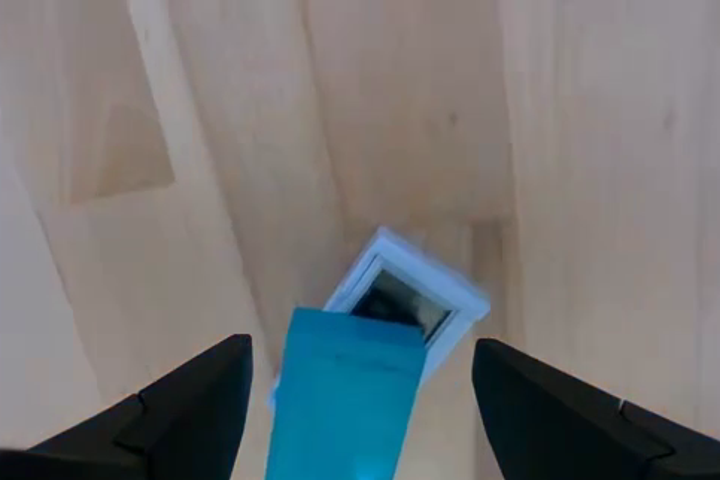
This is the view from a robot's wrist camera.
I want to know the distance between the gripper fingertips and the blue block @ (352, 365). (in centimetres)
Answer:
0.3 cm
